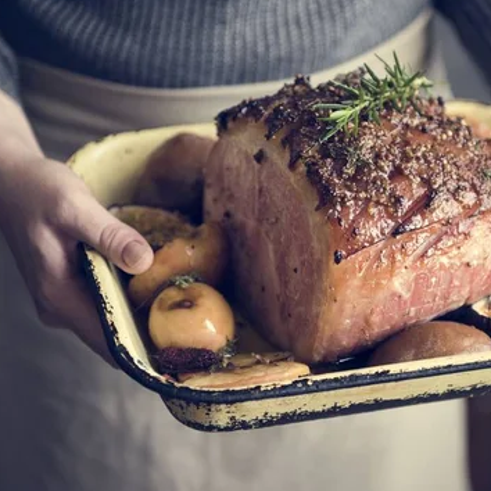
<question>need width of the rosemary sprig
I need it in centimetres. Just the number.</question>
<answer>3.6</answer>
